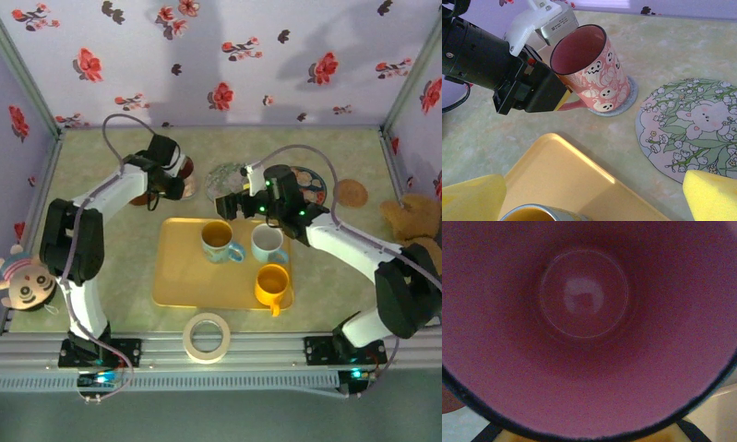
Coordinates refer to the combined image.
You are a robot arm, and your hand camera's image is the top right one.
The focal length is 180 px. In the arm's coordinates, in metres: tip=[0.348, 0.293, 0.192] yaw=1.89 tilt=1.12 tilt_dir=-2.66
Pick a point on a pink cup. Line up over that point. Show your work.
Pink cup: pixel (594, 69)
Going straight down, the gripper lands at: (638, 219)
Gap right in the picture ≈ -0.014 m
Gap up in the picture ≈ 0.152 m
Picture right, in the arm's axes = (cos(yaw), sin(yaw)) = (cos(1.89), sin(1.89)) = (-0.314, 0.949)
Picture up, in the arm's axes = (-sin(yaw), cos(yaw)) = (-0.949, -0.314)
Move = gap right · picture right + gap up · picture up = -0.014 · (-0.314, 0.949) + 0.152 · (-0.949, -0.314) = (-0.140, -0.061) m
Target = tip + move = (0.348, 0.293) + (-0.140, -0.061) = (0.208, 0.232) m
Distance to move = √((-0.140)² + (-0.061)²) = 0.153 m
Lined up to begin with (within 0.02 m)? 0.153 ≥ 0.02, so no
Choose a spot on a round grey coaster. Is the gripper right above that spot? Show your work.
Round grey coaster: pixel (626, 102)
Going straight down, the gripper lands at: (638, 219)
Gap right in the picture ≈ 0.010 m, after correcting for the viewing angle (in raw pixels, the point is left of the landing spot)
Gap up in the picture ≈ 0.179 m
Picture right, in the arm's axes = (cos(yaw), sin(yaw)) = (cos(1.89), sin(1.89)) = (-0.314, 0.949)
Picture up, in the arm's axes = (-sin(yaw), cos(yaw)) = (-0.949, -0.314)
Move = gap right · picture right + gap up · picture up = 0.010 · (-0.314, 0.949) + 0.179 · (-0.949, -0.314) = (-0.173, -0.047) m
Target = tip + move = (0.348, 0.293) + (-0.173, -0.047) = (0.175, 0.246) m
Distance to move = √((-0.173)² + (-0.047)²) = 0.179 m
Lined up (within 0.02 m)? 0.179 ≥ 0.02, so no
